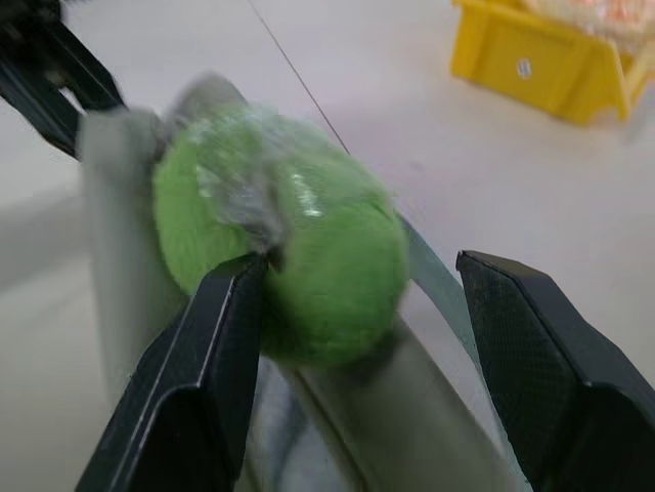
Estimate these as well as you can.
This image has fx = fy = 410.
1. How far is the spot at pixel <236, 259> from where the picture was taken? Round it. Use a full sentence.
From where the picture was taken, the spot at pixel <236, 259> is about 10 cm away.
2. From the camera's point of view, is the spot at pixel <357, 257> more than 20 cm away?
No
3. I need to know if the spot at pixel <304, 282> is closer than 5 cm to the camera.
No
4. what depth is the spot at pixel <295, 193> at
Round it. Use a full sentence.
Seen from the camera, the spot at pixel <295, 193> lies at a depth of 10 cm.
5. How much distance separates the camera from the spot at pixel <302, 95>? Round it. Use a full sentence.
In this image, the depth of the spot at pixel <302, 95> is roughly 39 cm.
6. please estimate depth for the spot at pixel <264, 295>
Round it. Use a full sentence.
The spot at pixel <264, 295> appears at a camera distance of 10 cm.
